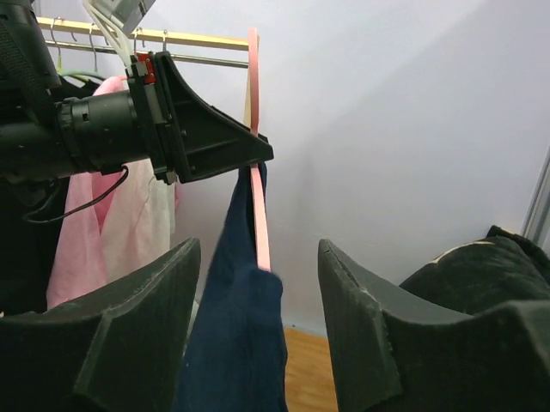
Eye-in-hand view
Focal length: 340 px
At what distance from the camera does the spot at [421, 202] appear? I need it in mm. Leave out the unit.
689
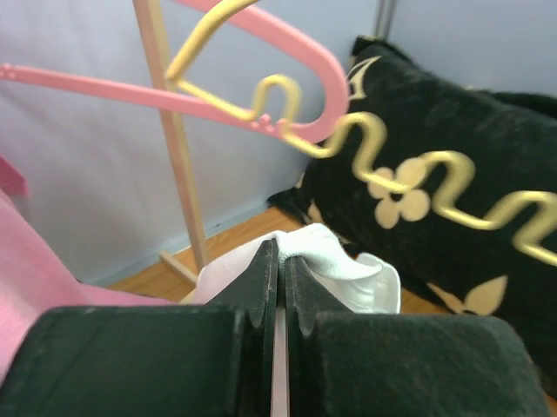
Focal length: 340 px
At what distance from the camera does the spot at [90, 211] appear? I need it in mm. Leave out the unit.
556
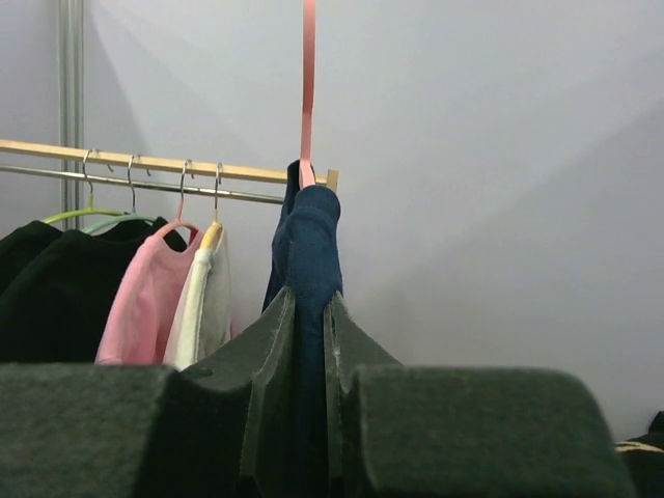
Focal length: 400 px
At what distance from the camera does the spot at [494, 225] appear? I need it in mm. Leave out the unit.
620
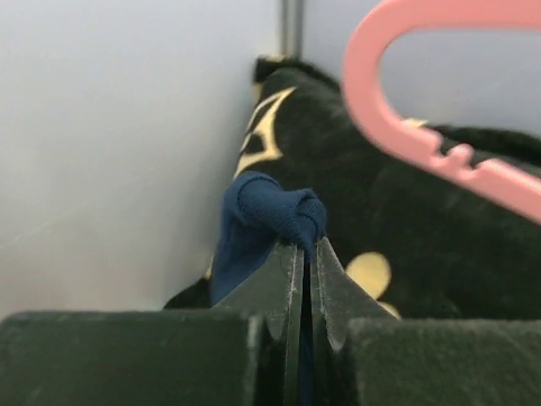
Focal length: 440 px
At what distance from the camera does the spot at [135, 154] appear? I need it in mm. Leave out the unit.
543
